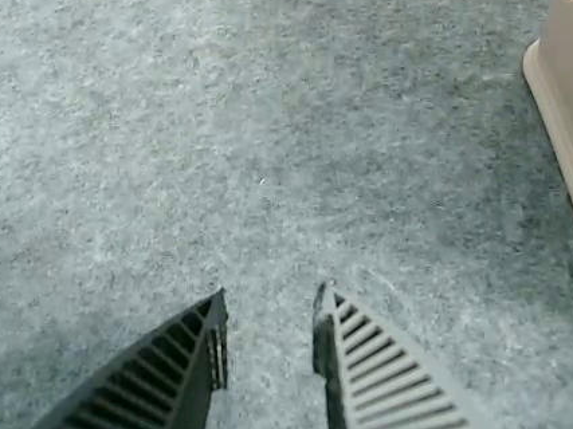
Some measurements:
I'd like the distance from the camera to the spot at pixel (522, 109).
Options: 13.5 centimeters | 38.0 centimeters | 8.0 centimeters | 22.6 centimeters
22.6 centimeters
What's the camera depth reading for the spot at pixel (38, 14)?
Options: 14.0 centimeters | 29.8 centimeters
29.8 centimeters
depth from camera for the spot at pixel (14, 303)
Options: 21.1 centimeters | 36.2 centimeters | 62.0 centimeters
21.1 centimeters
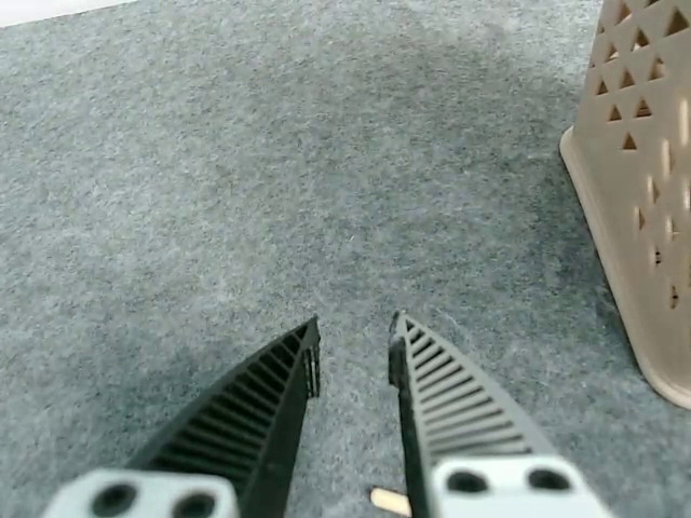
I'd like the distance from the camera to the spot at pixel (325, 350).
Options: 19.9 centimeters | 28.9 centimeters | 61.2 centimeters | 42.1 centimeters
19.9 centimeters
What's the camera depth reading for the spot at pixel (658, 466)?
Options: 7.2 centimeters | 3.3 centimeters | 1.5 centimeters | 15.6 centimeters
15.6 centimeters
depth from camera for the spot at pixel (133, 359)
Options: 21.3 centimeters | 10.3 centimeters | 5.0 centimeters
21.3 centimeters
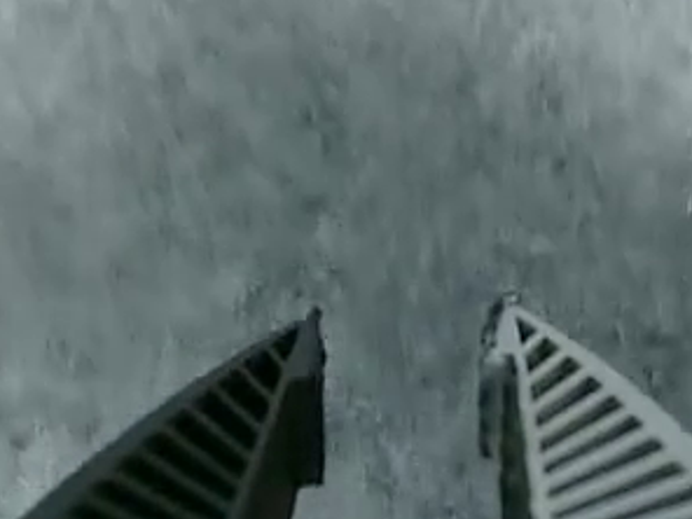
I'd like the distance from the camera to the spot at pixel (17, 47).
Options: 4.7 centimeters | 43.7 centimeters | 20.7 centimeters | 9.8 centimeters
20.7 centimeters
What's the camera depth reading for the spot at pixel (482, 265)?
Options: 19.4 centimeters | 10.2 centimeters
19.4 centimeters
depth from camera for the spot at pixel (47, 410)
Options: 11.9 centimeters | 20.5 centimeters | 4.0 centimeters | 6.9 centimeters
20.5 centimeters
